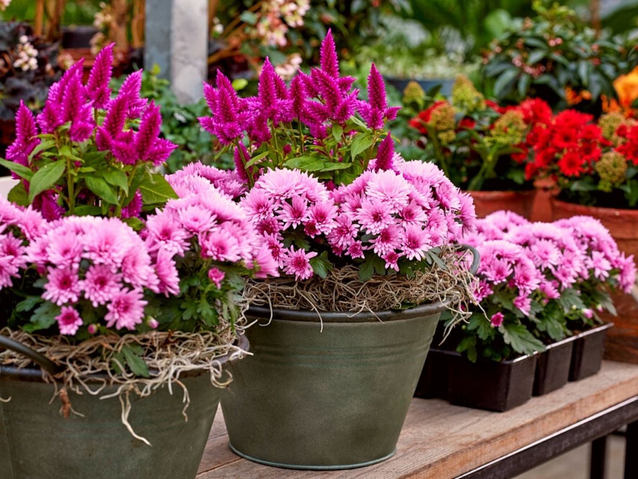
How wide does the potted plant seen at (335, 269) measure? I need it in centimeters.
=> Approximately 27.5 centimeters.
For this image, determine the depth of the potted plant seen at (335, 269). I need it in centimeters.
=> Roughly 171.1 centimeters from the viewpoint.
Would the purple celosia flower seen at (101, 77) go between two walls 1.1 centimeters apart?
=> Nope
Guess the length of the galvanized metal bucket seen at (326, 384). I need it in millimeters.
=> It comes to about 376 millimeters.
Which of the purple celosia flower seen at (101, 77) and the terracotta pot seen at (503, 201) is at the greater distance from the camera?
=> That would be the terracotta pot.
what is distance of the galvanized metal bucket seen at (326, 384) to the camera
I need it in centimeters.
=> 171.1 centimeters, roughly.
